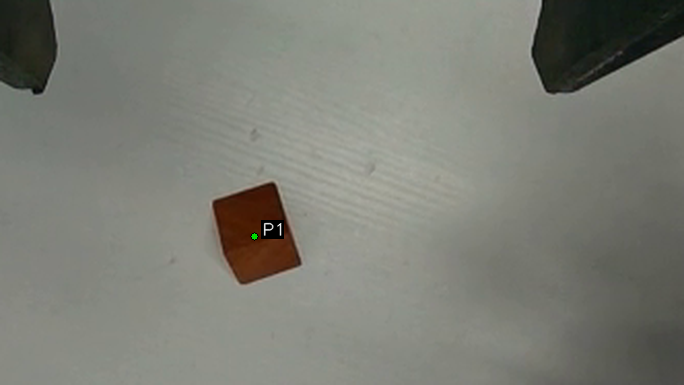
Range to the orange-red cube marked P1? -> 0.344 m
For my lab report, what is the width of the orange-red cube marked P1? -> 0.030 m
